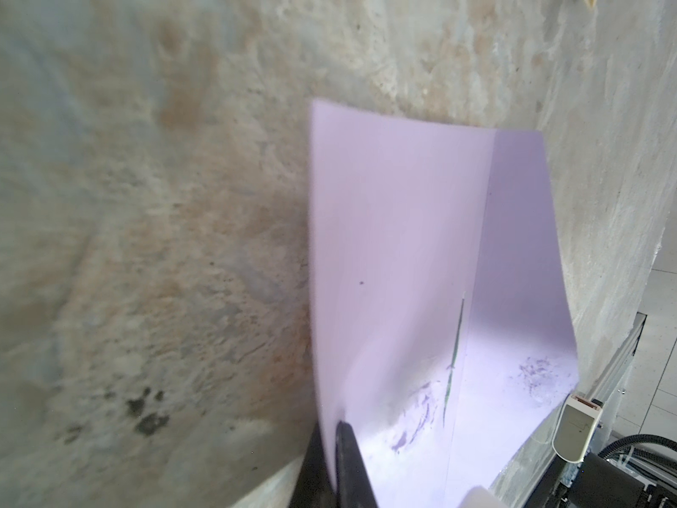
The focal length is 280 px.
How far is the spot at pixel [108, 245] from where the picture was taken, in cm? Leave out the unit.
5.0
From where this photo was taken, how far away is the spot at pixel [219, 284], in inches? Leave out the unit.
2.5
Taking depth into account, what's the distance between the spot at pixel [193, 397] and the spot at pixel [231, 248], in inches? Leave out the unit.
1.4
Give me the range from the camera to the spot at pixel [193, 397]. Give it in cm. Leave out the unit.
6.5
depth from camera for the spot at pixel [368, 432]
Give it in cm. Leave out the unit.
10.5
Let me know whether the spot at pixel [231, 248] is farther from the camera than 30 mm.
Yes
